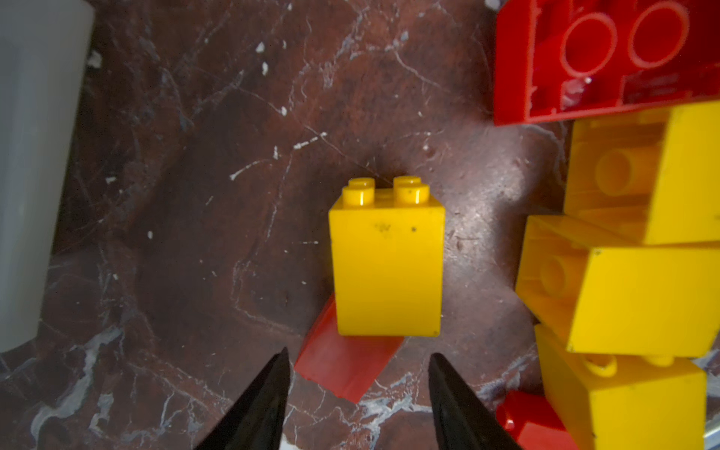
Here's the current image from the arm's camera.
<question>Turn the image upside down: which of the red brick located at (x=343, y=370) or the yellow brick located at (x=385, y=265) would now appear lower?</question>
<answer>the yellow brick</answer>
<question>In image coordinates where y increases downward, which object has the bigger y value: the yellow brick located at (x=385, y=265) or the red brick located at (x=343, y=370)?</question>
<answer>the red brick</answer>
